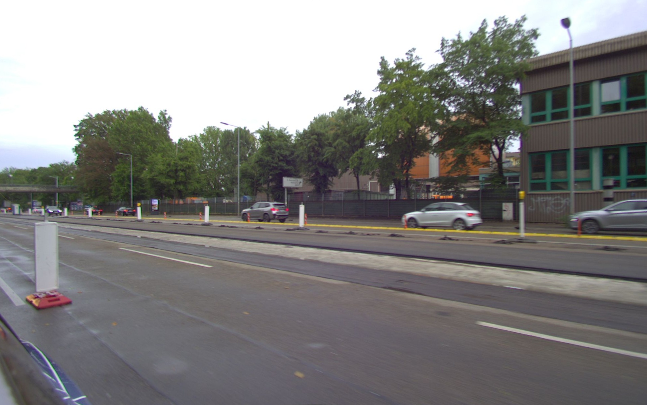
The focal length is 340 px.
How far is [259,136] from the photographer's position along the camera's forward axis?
4427cm

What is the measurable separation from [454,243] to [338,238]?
3753 millimetres

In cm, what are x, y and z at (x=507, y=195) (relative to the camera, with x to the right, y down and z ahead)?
(1300, -41, 2314)

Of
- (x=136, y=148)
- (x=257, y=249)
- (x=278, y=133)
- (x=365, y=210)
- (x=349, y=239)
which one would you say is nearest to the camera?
(x=257, y=249)

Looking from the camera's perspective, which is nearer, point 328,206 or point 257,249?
point 257,249

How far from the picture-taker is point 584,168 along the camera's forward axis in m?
20.3

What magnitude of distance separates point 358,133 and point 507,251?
71.9 ft

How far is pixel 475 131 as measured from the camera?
2221 cm

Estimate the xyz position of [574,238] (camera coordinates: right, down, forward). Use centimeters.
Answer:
(809, 114, 1062)

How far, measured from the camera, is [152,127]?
226ft

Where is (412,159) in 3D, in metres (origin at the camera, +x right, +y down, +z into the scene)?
(8.29, -3.57, 29.62)

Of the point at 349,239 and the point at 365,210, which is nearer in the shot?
the point at 349,239

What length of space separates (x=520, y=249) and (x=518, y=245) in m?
0.71

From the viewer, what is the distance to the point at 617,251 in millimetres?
7555

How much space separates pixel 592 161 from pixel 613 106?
10.6ft

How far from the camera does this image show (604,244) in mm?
8796

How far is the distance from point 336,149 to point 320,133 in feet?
20.2

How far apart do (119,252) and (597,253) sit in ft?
40.4

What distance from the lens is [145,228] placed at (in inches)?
785

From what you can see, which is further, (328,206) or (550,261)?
(328,206)

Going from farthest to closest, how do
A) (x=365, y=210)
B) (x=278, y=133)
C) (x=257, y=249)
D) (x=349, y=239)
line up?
(x=278, y=133) > (x=365, y=210) > (x=349, y=239) > (x=257, y=249)

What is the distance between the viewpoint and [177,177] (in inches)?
2080

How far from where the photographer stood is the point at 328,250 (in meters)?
9.59
